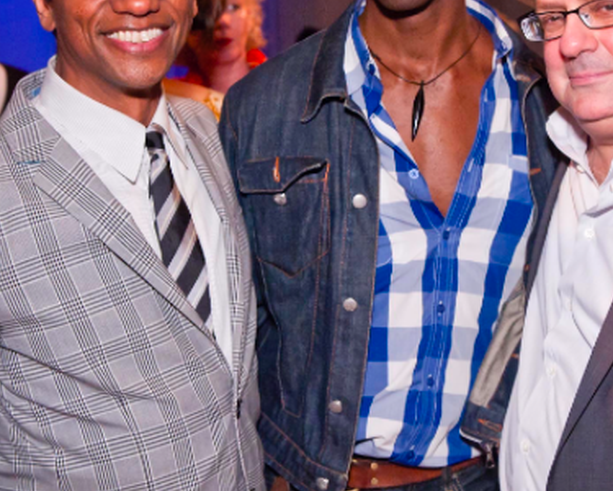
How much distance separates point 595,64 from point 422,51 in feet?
2.28

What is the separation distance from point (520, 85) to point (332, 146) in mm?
487

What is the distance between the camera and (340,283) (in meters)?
1.94

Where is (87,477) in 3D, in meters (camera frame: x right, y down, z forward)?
(-0.38, 0.40, 1.56)

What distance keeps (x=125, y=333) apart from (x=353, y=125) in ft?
2.51

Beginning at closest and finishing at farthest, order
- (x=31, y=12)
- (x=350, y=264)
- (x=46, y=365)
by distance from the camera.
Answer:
(x=46, y=365), (x=350, y=264), (x=31, y=12)

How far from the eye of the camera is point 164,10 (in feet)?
5.48

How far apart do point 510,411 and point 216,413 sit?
0.58 m

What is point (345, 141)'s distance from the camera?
2.02m

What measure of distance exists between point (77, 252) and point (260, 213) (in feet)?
1.94

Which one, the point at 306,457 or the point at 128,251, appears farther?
the point at 306,457

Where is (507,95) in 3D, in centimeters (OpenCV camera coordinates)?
(49, -37, 206)

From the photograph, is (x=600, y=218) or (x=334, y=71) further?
(x=334, y=71)

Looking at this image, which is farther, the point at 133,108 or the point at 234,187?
the point at 234,187

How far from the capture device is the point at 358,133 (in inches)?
79.4

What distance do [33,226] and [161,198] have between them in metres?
0.27

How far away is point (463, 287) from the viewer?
6.35 ft

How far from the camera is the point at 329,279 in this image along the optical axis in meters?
1.97

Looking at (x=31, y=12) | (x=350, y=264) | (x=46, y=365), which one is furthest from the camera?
(x=31, y=12)

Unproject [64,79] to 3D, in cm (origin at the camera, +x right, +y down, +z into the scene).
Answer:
(-48, -33, 172)

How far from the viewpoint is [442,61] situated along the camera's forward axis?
2.12 metres

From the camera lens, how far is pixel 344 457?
76.0 inches

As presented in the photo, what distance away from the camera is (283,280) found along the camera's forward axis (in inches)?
80.5
